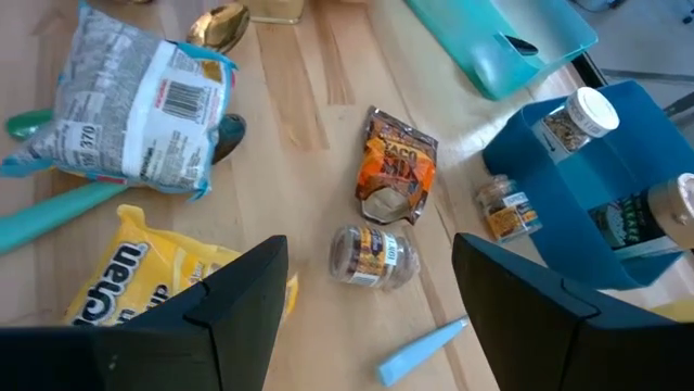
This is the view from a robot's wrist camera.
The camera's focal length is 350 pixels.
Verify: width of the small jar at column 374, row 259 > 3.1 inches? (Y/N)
N

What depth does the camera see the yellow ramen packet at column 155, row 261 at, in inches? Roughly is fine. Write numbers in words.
seven inches

